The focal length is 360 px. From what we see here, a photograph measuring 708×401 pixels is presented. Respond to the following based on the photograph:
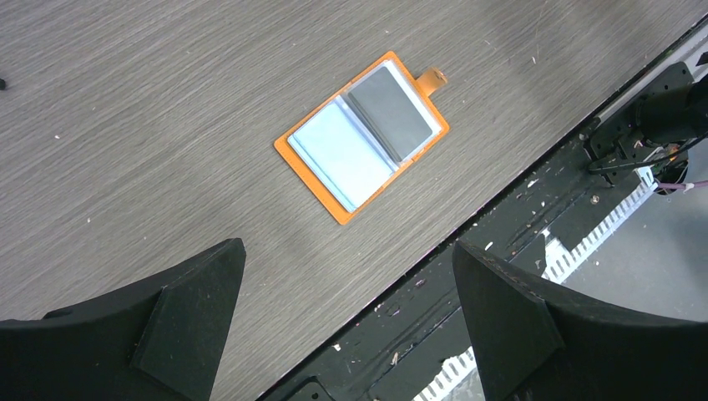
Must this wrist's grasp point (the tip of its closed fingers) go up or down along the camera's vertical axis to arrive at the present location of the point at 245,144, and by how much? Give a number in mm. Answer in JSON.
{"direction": "up", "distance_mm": 71}

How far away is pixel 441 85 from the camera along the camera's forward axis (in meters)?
0.371

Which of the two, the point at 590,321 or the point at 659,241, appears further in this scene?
the point at 659,241

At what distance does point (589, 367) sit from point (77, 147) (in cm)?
37.0

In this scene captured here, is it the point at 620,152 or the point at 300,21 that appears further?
the point at 620,152

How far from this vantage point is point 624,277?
45.4 cm

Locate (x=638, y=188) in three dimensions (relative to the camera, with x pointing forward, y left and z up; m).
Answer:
(0.462, -0.368, 0.017)

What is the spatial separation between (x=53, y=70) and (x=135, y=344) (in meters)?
0.331

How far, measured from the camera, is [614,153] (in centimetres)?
44.0

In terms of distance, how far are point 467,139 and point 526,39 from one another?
0.147m

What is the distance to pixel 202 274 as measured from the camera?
0.352 ft

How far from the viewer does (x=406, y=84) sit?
37.0cm

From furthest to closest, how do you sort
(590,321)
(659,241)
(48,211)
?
(659,241), (48,211), (590,321)

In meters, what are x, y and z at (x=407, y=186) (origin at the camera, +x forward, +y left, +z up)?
(0.379, -0.056, 0.016)

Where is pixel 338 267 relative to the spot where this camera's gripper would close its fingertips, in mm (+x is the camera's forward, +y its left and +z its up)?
(208, 12, -47)

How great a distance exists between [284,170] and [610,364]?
1.021 ft

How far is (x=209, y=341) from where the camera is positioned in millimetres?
112

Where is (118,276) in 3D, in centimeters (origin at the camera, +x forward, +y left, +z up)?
(30.6, 20.1, -6.4)

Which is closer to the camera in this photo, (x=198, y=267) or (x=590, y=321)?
(x=590, y=321)

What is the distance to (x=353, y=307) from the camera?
36.1 centimetres

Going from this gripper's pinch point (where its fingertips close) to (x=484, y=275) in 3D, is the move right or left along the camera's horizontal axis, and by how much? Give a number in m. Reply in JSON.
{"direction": "right", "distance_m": 0.044}

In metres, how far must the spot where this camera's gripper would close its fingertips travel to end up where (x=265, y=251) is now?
0.208

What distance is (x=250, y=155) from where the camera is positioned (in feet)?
1.106

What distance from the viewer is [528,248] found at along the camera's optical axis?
41.3 cm

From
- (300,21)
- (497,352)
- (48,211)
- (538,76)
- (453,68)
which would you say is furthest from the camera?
(538,76)

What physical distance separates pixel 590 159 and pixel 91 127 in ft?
1.761

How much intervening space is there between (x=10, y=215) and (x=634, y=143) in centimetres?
65.4
